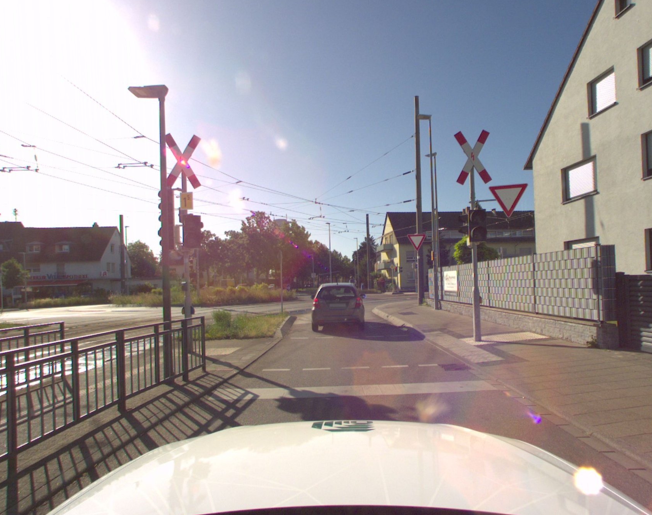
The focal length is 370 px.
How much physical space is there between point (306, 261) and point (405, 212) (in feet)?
92.1

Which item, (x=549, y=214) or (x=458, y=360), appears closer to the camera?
(x=458, y=360)

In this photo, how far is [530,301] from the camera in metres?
9.16

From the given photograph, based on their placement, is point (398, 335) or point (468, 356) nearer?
point (468, 356)

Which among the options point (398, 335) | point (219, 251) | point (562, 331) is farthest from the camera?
point (219, 251)

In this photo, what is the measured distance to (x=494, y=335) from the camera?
8836 mm

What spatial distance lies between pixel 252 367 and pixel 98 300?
137 ft

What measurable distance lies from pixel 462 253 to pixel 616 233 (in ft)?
20.7

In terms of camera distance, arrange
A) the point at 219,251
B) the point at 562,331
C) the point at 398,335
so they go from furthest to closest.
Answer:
the point at 219,251 → the point at 398,335 → the point at 562,331

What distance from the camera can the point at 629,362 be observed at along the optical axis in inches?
224

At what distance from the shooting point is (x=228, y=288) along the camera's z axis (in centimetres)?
2855

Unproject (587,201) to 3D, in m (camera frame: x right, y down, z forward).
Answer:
(9.77, -2.03, 13.76)

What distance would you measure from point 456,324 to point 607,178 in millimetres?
7743

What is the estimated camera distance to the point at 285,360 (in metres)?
7.41

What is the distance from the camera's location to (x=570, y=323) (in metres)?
7.64

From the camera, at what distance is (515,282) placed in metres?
9.95

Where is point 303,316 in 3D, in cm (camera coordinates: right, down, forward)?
(-102, 273, 1731)

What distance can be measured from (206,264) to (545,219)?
5435cm

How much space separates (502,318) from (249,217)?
54.0 meters

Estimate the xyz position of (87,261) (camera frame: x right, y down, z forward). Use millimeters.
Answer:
(-31856, 615, 51048)

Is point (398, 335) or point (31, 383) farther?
point (398, 335)

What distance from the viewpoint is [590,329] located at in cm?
706

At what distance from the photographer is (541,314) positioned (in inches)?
346
